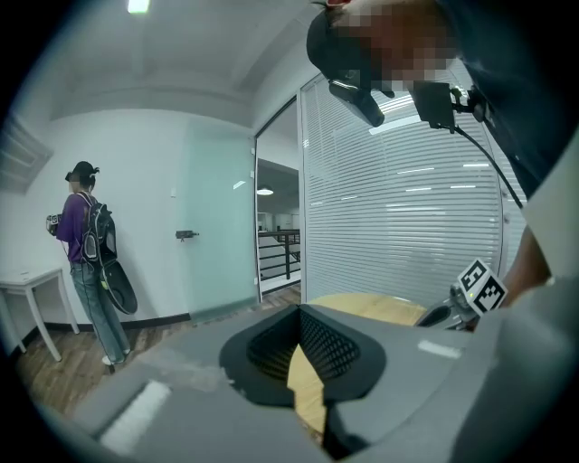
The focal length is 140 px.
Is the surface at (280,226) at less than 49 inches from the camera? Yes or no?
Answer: No.
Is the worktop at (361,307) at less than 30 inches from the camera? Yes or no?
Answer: Yes.
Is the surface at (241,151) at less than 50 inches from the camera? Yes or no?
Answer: No.
